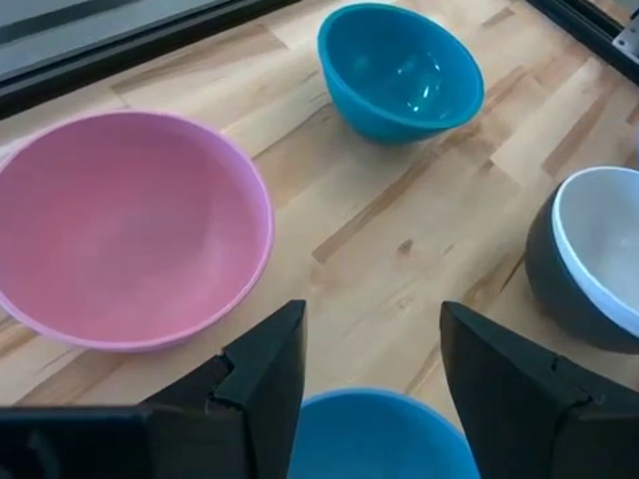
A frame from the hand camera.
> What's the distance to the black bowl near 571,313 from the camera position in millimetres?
The depth is 307 millimeters.
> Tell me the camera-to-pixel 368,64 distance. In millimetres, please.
About 418 millimeters.
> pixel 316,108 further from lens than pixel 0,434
Yes.
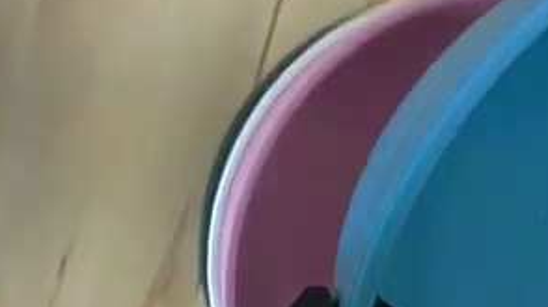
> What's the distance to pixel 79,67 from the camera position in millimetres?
The depth is 233 millimeters.
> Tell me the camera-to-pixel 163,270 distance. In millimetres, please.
About 249 millimeters.
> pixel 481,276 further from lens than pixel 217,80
No.
